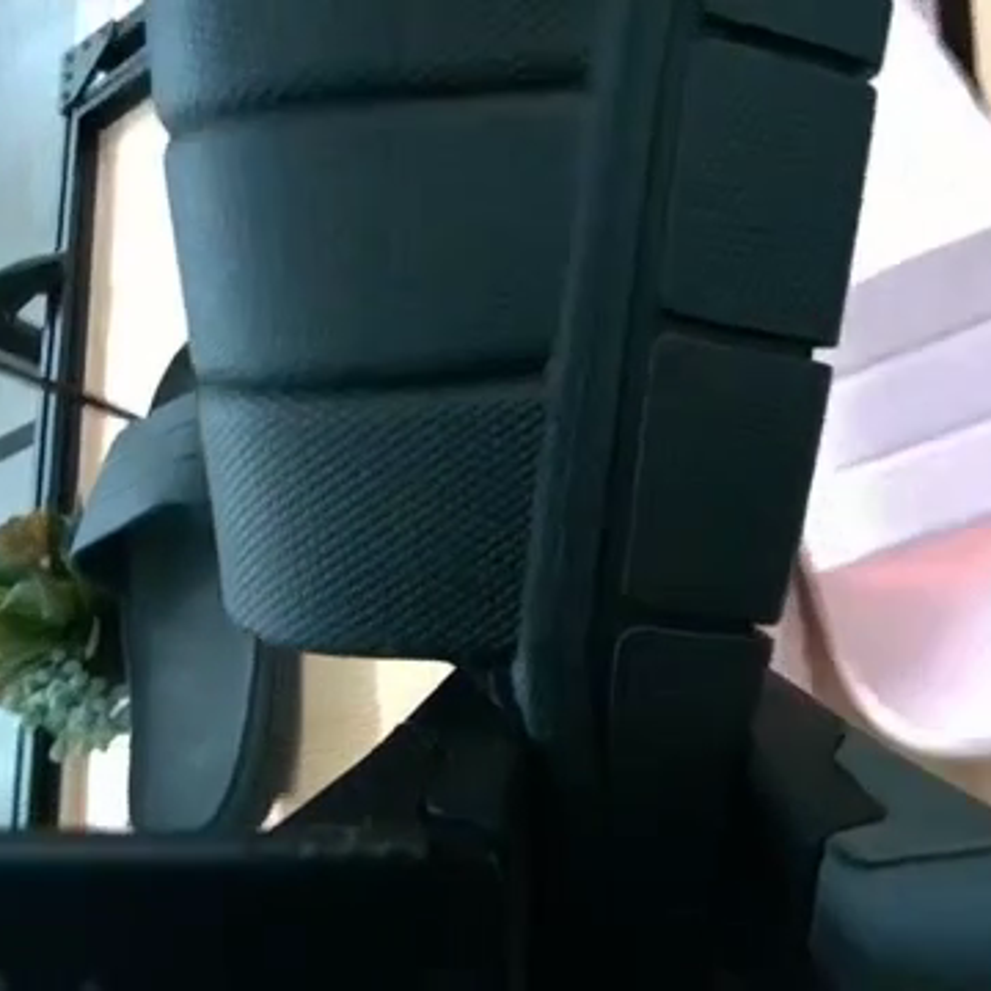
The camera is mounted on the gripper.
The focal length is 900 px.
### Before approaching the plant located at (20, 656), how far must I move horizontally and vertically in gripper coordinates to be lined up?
10.0in left, 6.2in down

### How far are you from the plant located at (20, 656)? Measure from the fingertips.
15.9in

